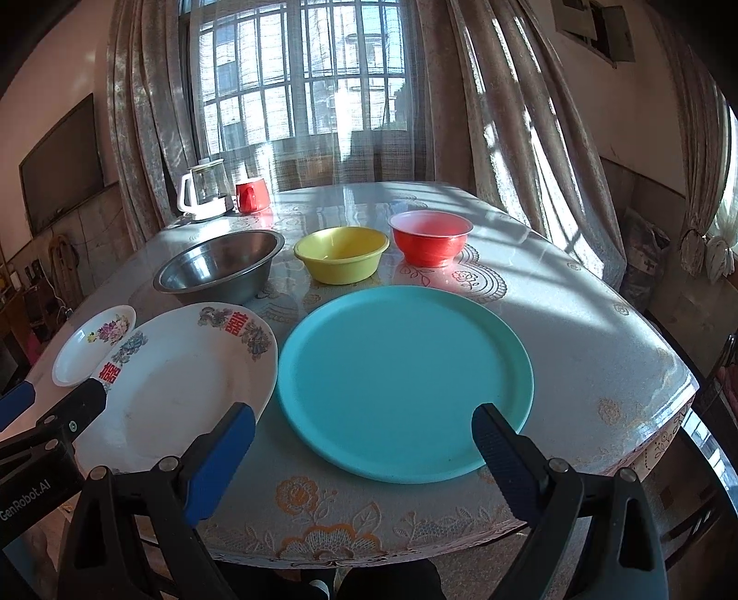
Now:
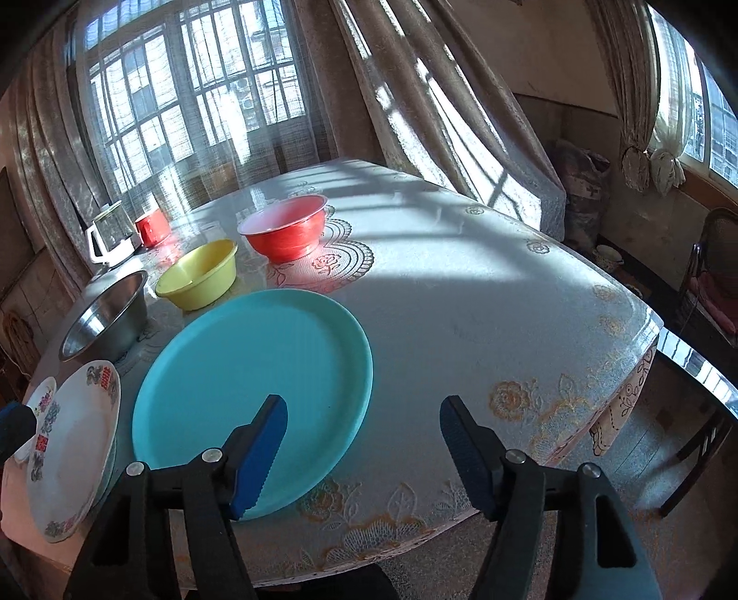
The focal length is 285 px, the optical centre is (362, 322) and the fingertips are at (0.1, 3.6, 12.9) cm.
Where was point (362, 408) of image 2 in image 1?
[528, 408]
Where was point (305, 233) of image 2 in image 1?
[450, 247]
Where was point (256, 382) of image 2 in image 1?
[419, 369]
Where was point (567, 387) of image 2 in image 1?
[640, 412]
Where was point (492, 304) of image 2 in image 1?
[594, 344]
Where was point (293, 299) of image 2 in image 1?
[450, 302]
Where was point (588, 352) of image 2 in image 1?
[652, 392]
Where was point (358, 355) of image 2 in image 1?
[519, 365]
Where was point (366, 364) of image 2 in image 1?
[530, 374]
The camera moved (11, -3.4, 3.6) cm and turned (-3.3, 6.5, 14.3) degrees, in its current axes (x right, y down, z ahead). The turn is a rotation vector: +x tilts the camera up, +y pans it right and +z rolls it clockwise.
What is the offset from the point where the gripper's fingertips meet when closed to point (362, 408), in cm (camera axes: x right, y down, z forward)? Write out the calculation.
Same point in image 1: (528, 408)
Lens distortion: too large to triangulate
Depth ≈ 15.6 cm
Right of the camera ≈ 0.0 cm
Down from the camera ≈ 4.9 cm
From the fingertips = (right, down, depth) − fingertips = (0.0, 4.9, 15.6) − (0.1, 3.6, 12.9) = (-0.1, 1.3, 2.7) cm
Would closing now pinch that exact spot? no
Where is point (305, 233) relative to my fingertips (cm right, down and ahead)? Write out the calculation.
Same point in image 1: (450, 247)
Lens distortion: too large to triangulate
Depth ≈ 30.3 cm
Right of the camera ≈ -6.4 cm
Down from the camera ≈ -9.9 cm
From the fingertips = (right, down, depth) − fingertips = (-6.4, -9.9, 30.3) − (0.1, 3.6, 12.9) = (-6.5, -13.5, 17.4) cm
Would closing now pinch that exact spot? no
